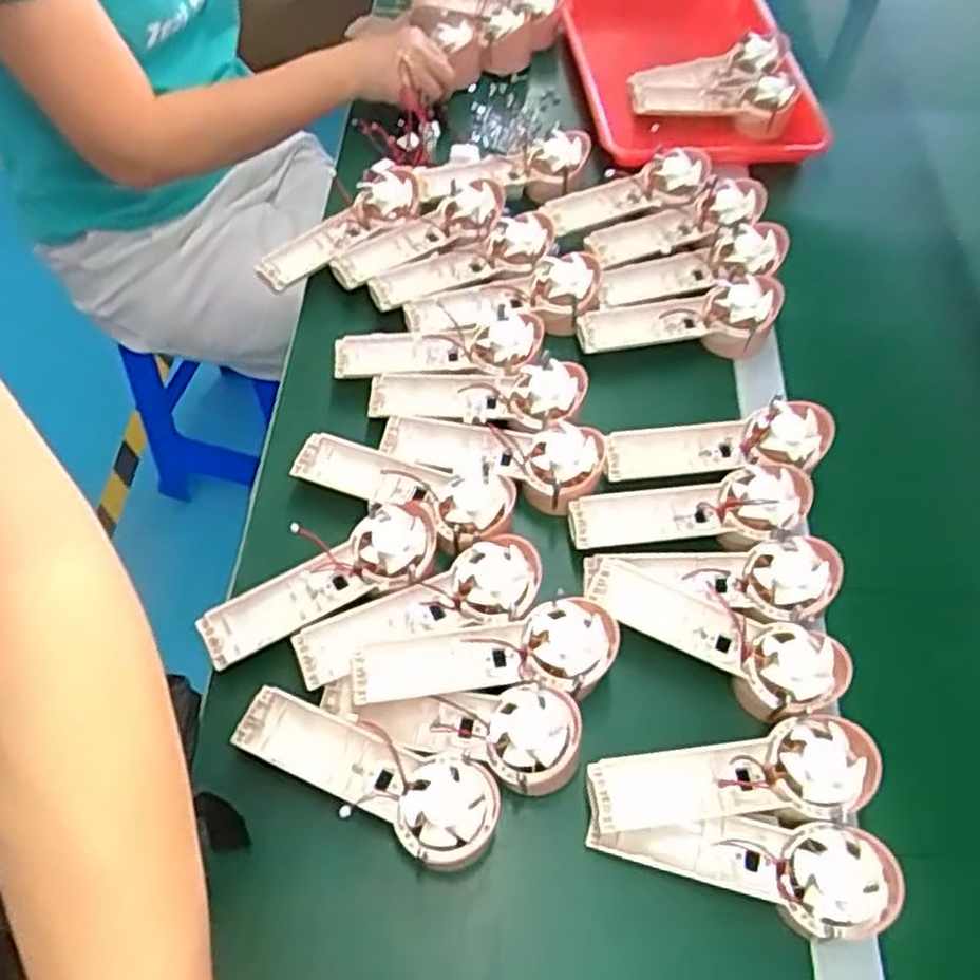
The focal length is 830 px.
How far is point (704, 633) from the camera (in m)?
0.55
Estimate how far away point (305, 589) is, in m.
0.57
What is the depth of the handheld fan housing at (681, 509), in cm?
61.9
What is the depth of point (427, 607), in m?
0.56
